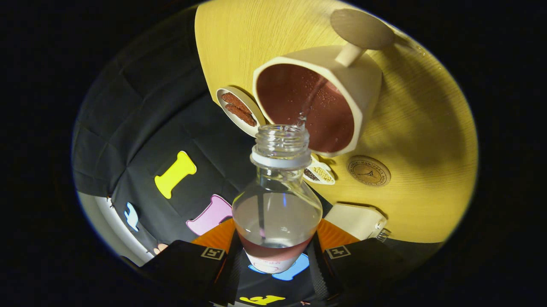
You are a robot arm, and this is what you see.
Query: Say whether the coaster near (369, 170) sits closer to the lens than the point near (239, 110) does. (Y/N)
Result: Y
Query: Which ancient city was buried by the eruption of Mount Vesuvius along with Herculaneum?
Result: Pompeii
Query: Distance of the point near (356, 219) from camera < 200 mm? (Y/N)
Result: N
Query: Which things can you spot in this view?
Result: Clear bottle, pale container, wooden disc, colourful cut-out shapes
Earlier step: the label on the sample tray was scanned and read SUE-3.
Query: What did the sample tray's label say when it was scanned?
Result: The sample tray's label read SUE-3.
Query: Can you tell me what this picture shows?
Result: A gripper holds a clear bottle with some liquid in it, near a pale pot-like container with a reddish inside on a light wooden surface beside a black cloth.
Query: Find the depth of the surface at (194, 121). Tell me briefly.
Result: Roughly 685 mm.
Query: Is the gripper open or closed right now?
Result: It is closed around an object.
